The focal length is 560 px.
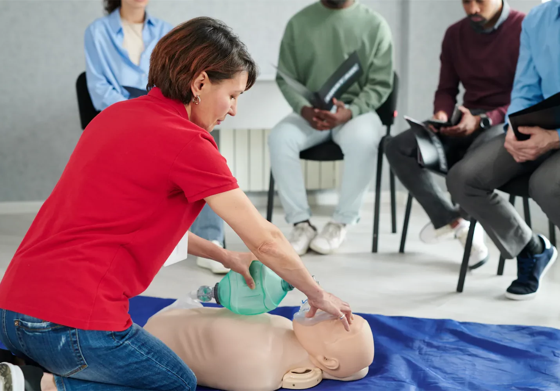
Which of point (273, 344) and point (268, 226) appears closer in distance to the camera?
point (268, 226)

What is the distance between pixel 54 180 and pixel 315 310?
9.07 feet

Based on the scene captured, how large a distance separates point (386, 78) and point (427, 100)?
1147 mm

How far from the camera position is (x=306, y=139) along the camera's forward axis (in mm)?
2613

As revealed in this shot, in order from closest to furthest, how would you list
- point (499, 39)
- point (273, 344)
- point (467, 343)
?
point (273, 344), point (467, 343), point (499, 39)

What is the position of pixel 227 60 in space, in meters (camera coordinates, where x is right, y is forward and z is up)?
(-0.10, 1.04, 0.25)

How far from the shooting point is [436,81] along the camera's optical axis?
3.69 metres

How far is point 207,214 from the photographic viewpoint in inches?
97.3

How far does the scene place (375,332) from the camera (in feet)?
5.44

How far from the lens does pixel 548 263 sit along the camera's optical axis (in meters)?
2.01

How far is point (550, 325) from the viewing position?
1.74 meters

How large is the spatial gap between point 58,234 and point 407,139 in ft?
5.58

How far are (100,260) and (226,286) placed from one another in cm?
47

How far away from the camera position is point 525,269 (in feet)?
6.56

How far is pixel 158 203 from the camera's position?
1.01 m

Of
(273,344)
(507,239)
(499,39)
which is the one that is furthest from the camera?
(499,39)

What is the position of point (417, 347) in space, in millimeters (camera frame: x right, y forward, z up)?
(380, 1556, -421)

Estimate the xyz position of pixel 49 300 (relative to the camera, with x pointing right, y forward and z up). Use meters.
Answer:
(-0.39, 0.96, -0.18)

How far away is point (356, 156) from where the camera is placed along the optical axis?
2537 mm

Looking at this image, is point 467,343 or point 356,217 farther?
point 356,217

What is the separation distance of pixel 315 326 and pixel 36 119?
277 centimetres

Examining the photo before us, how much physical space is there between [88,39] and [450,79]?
1.68m

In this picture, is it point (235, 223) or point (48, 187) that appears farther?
point (48, 187)
